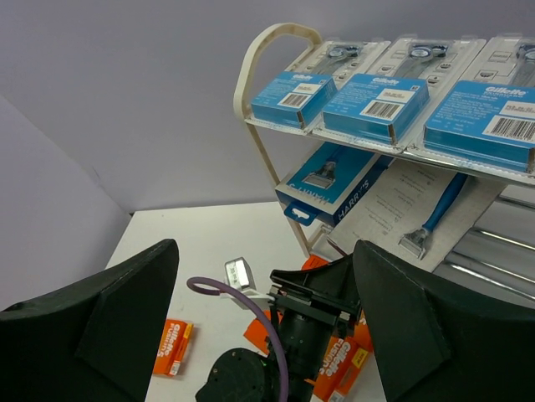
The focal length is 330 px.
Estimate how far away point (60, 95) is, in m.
0.68
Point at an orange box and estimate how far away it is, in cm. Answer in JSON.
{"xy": [177, 331], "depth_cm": 64.1}
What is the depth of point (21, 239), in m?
0.72
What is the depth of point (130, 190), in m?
0.91
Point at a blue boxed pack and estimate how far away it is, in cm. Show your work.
Pixel: (374, 108)
Edge pixels: (326, 104), (418, 113)
Apparent size = √((418 − 326)² + (113 − 104)²) = 92 px
Physical size ≈ 9.0 cm
Depth = focal length × physical size / apparent size = 330 × 9.0 / 92 = 32.3 cm
